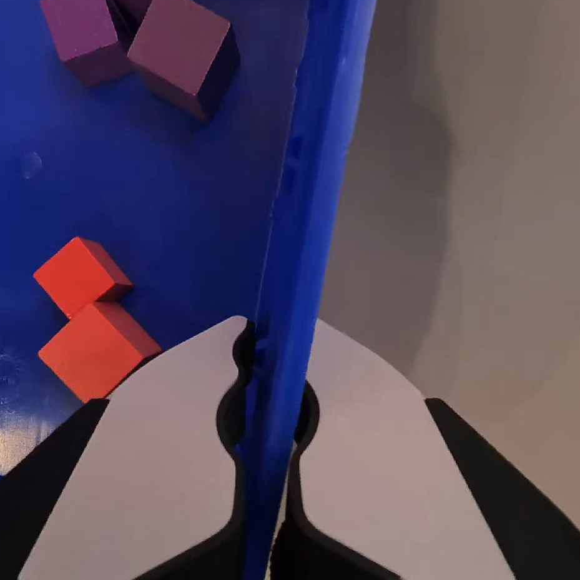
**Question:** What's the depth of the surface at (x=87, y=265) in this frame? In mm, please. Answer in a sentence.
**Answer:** The distance between the lens and the surface at (x=87, y=265) is 164 millimetres.

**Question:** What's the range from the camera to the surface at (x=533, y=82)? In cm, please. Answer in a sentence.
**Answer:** Along the camera's viewing axis, the surface at (x=533, y=82) is 19.3 centimetres out.

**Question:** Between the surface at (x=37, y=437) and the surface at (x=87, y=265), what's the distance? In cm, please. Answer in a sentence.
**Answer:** Between the surface at (x=37, y=437) and the surface at (x=87, y=265), the distance is 7.2 centimetres.

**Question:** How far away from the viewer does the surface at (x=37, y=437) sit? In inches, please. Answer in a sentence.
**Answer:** The camera is separated from the surface at (x=37, y=437) by 7.1 inches.

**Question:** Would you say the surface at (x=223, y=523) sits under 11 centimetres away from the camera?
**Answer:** yes

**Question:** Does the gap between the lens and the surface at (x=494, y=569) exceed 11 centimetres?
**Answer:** no

